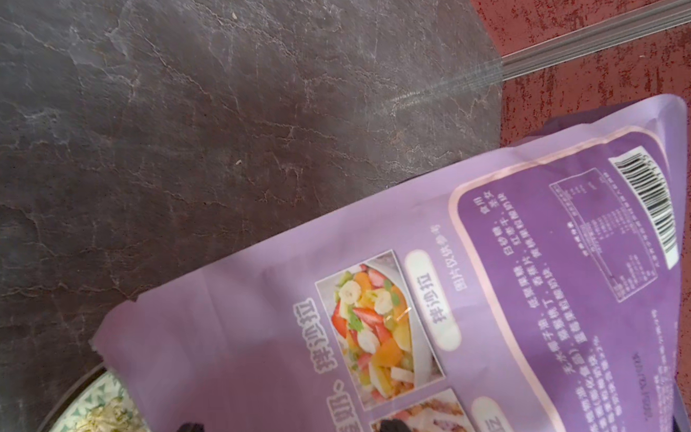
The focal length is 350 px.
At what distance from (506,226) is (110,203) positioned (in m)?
0.184

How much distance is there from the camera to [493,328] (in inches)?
4.53

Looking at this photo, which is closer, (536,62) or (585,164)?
(585,164)

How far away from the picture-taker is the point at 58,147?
15.7 cm

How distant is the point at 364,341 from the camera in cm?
10.8

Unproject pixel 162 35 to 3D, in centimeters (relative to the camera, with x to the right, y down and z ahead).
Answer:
(-11.1, -10.2, 20.5)

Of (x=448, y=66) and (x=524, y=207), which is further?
(x=448, y=66)

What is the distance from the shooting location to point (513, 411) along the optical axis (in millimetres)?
109

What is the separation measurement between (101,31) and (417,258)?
7.69 inches

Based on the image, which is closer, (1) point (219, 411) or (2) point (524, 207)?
(1) point (219, 411)

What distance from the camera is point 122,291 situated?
17.5cm

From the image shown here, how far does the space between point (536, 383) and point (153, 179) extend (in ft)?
0.651

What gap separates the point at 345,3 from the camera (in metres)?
0.359

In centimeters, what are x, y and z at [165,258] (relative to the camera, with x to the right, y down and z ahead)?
(-10.8, 2.4, 19.6)

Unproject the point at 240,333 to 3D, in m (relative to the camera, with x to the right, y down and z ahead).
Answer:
(-0.032, 0.034, 0.103)

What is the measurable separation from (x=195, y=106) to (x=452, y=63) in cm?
44.9

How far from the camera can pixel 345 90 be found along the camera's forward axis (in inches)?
13.82

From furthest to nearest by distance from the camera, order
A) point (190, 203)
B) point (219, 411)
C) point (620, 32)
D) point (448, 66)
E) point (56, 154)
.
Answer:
point (620, 32), point (448, 66), point (190, 203), point (56, 154), point (219, 411)

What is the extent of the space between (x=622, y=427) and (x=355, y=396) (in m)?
0.082

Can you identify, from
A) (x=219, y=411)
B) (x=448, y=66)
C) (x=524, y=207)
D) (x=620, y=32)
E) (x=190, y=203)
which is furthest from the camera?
(x=620, y=32)

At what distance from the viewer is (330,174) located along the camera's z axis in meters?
0.325

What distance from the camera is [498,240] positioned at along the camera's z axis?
123 millimetres

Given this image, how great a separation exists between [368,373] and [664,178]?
5.29 inches
